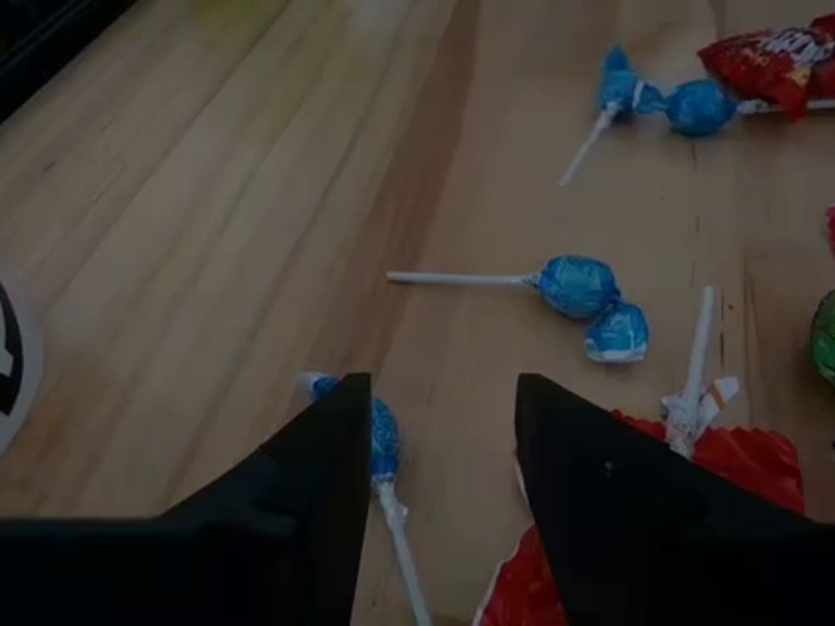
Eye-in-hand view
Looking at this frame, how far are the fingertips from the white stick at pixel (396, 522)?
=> I'd put it at 6.4 centimetres.
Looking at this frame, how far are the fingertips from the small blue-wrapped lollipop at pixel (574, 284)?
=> I'd put it at 9.1 centimetres.
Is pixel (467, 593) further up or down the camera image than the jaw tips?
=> In the camera image, pixel (467, 593) appears further down.
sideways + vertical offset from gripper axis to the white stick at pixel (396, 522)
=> The gripper should go 1.1 centimetres to the left and 5.4 centimetres down.
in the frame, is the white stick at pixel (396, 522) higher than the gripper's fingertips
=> No.
